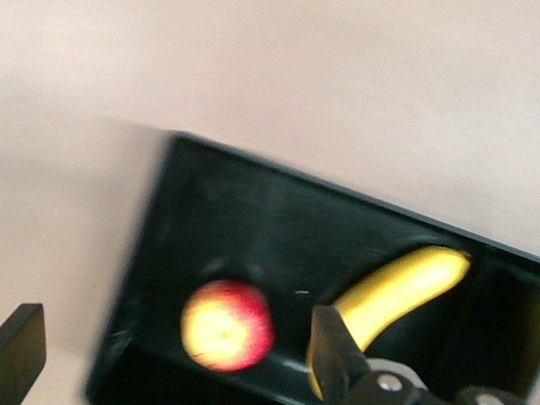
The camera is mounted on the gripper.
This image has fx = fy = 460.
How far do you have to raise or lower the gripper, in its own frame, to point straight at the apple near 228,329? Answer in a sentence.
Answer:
It's 105 millimeters down.
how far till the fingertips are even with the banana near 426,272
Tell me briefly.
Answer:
Something like 231 millimeters.
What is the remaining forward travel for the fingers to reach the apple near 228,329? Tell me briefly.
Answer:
217 millimeters more.
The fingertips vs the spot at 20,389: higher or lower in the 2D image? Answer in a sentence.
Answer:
The fingertips are higher in the 2D image.
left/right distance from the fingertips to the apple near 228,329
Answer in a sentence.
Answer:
It comes to 28 millimeters right.
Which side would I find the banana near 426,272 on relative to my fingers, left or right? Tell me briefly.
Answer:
Right, judging by the image.
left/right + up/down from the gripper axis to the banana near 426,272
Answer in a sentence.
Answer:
Shift 204 millimeters right and 60 millimeters down.
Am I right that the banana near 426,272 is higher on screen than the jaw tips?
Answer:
Yes.
